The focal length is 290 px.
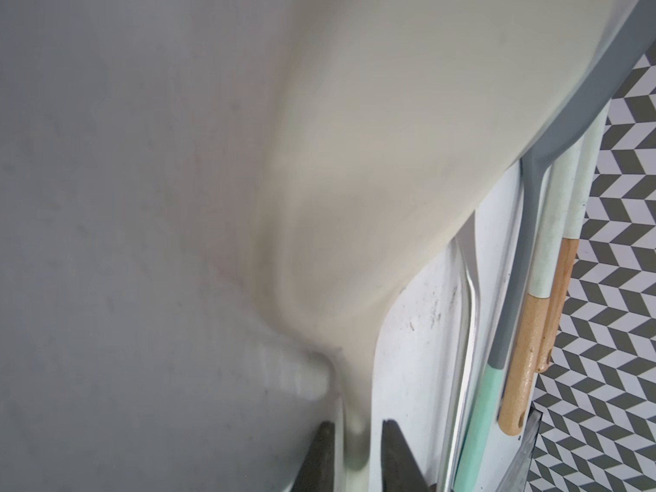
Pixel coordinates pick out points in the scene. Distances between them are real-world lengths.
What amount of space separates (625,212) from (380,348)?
0.404m

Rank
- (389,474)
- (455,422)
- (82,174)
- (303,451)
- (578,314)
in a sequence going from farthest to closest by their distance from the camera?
(578,314), (455,422), (303,451), (389,474), (82,174)

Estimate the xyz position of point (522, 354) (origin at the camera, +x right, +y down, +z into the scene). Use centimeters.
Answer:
(16.3, 8.5, 23.0)

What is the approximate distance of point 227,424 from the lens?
6.8 centimetres

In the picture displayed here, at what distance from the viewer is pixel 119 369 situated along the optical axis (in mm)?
52

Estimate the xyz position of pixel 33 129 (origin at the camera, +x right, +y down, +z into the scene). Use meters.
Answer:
(-0.039, -0.014, 0.041)

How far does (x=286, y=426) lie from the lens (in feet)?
0.262

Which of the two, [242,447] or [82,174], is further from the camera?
[242,447]

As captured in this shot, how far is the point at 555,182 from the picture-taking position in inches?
8.04

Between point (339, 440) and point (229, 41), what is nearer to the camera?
point (229, 41)

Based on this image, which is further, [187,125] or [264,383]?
[264,383]

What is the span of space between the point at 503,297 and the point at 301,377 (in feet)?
0.577

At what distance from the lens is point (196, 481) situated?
0.065 m

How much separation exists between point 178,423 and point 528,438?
538mm

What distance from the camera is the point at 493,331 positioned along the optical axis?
19.5 centimetres

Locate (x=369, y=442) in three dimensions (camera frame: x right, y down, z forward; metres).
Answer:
(0.014, 0.063, 0.095)

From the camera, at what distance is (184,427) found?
0.200ft

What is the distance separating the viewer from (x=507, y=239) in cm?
18.0

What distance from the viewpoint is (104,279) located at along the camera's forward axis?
1.90 inches

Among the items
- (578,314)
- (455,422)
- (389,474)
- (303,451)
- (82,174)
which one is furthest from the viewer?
(578,314)

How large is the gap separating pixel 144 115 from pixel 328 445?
81 millimetres

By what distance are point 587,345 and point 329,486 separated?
47.5 centimetres
